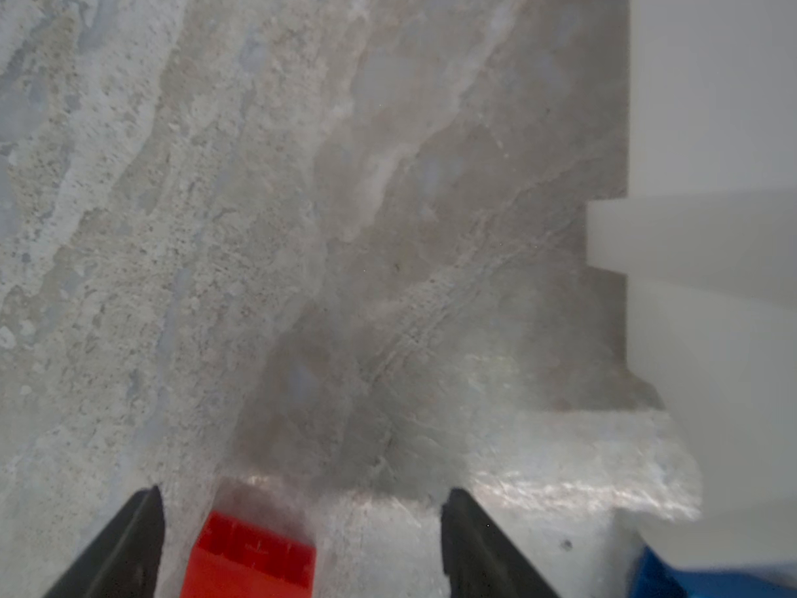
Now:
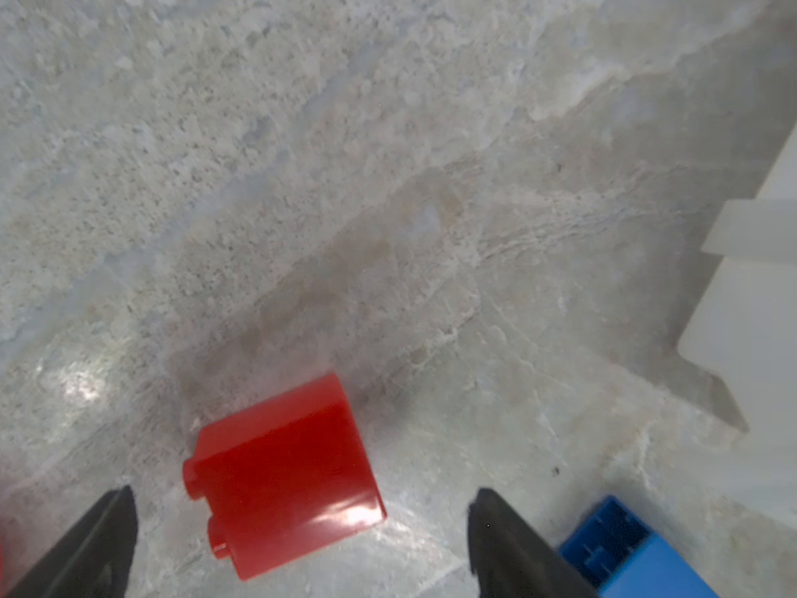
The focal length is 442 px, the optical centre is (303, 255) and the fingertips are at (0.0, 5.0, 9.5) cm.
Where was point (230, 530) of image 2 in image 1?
out of view
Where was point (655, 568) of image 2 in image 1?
out of view
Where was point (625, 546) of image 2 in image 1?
out of view
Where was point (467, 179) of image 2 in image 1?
[318, 325]
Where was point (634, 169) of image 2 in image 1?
[475, 223]
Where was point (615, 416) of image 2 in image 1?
[602, 461]
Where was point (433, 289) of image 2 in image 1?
[342, 433]
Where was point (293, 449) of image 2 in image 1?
out of view
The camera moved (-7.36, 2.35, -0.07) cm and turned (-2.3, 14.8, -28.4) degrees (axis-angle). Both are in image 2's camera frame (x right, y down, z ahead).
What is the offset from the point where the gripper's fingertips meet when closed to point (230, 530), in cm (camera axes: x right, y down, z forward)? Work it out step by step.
Same point in image 1: out of view, so can't triangulate
Depth ≈ 10.1 cm
Right of the camera ≈ -1.7 cm
Down from the camera ≈ 5.9 cm
Offset = (right, down, depth) − fingertips = (-1.7, 5.9, 10.1) − (0.0, 5.0, 9.5) = (-1.7, 0.9, 0.6) cm
Would the fingertips close on that exact spot? maybe
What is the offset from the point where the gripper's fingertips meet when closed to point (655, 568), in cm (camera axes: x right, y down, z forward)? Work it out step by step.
Same point in image 1: out of view, so can't triangulate
Depth ≈ 11.2 cm
Right of the camera ≈ 9.0 cm
Down from the camera ≈ 7.5 cm
Offset = (right, down, depth) − fingertips = (9.0, 7.5, 11.2) − (0.0, 5.0, 9.5) = (9.0, 2.5, 1.7) cm
Would the fingertips close on that exact spot? no
